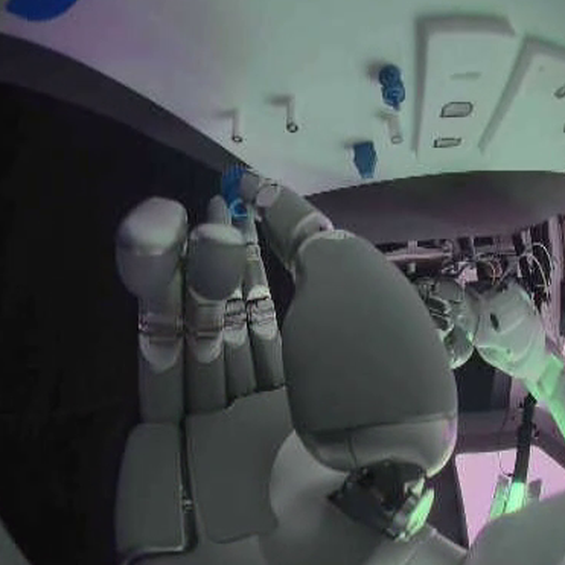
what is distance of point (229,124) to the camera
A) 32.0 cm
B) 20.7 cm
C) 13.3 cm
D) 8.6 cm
C)
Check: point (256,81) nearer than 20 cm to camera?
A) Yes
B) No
A)
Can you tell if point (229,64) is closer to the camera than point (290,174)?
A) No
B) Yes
B)
